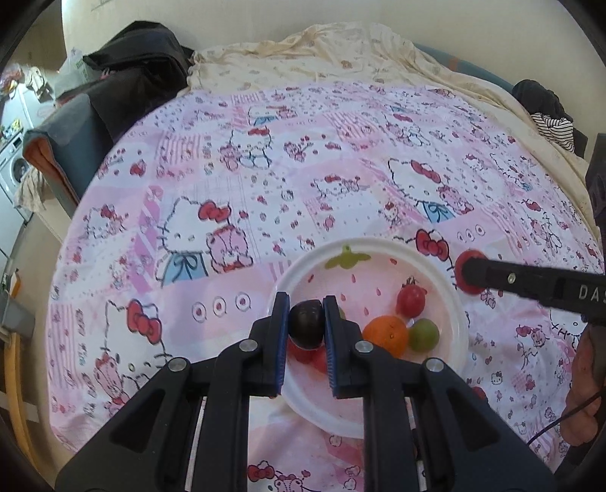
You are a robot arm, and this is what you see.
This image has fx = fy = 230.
Looking at this photo, what's the depth of the surface at <210, 305>? Give it in centimetres.
Answer: 20.0 cm.
how far the small red tomato near <411, 301> from the green fruit near <424, 335>
Give it in centimetres.
Answer: 3.7 cm.
ok so the small dark plum near <306, 326> and the plate near <451, 299>, which one is further away from the camera in this shot
Answer: The plate.
What's the distance from my viewpoint to the green fruit near <424, 335>? Give it in centimetres.
Answer: 18.2 cm.
Find the depth of the small red tomato near <411, 301>. Give it in centimetres.
Answer: 20.3 cm.
In terms of depth, which comes first from the camera: the surface at <389, 92> or the surface at <162, 179>?
Answer: The surface at <162, 179>.
I'd like to know the distance between the surface at <227, 174> and the plate near <451, 299>. Give it in centimetres.
Answer: 32.8 cm.
Please estimate how far the small dark plum near <306, 326> lies from the surface at <284, 327>. Give it in centimetres.
Answer: 1.3 cm.
